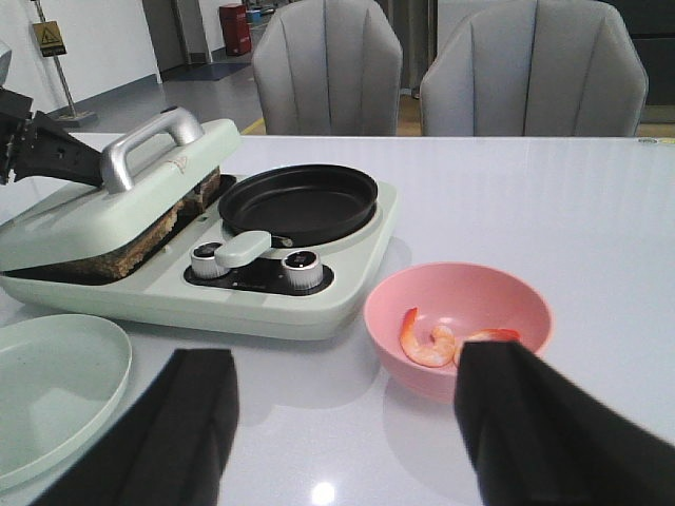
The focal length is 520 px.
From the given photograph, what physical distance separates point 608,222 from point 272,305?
1.333 feet

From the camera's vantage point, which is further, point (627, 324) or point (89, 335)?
point (89, 335)

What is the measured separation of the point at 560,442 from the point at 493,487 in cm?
1.4

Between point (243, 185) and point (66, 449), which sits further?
point (243, 185)

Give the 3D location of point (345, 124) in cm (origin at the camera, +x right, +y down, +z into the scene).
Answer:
(3.7, -40.7, 181.9)

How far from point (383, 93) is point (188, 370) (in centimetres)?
166.3

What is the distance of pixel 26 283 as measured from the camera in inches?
18.54

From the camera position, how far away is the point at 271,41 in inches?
66.07

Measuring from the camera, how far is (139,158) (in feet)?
1.798

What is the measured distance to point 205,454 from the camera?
8.1 centimetres

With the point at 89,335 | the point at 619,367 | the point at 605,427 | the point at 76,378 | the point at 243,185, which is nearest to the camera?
the point at 605,427

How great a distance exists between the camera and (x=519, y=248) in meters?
0.556

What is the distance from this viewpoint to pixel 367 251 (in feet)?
1.514

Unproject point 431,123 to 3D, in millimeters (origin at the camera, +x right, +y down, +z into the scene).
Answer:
(231, -279, 1237)

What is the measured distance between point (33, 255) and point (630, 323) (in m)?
0.512

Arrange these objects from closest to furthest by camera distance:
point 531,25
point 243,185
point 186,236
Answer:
point 186,236 < point 243,185 < point 531,25

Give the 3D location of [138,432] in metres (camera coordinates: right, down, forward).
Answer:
(-0.030, 0.029, 0.079)

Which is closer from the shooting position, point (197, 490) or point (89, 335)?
point (197, 490)

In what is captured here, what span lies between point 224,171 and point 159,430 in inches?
30.67

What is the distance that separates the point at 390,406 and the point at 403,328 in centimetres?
6.4

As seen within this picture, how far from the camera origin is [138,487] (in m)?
0.068

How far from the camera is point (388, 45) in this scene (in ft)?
5.290

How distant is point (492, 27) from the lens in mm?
1224
